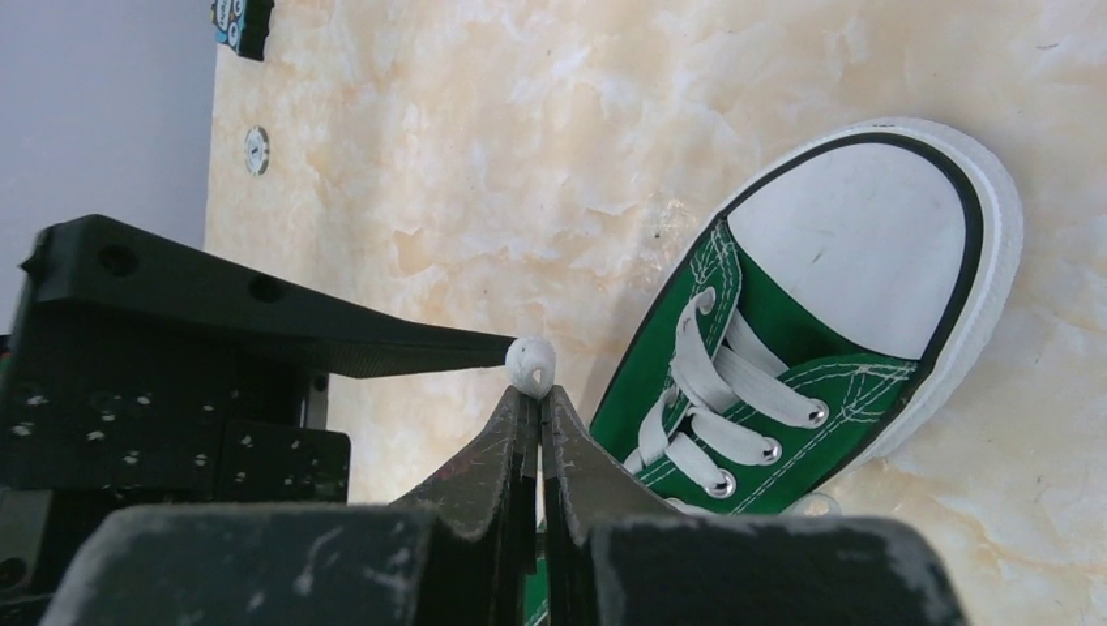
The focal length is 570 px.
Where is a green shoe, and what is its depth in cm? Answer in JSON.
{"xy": [816, 326], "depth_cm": 16.1}
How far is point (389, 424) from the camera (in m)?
0.380
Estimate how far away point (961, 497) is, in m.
0.178
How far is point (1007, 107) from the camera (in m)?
0.163
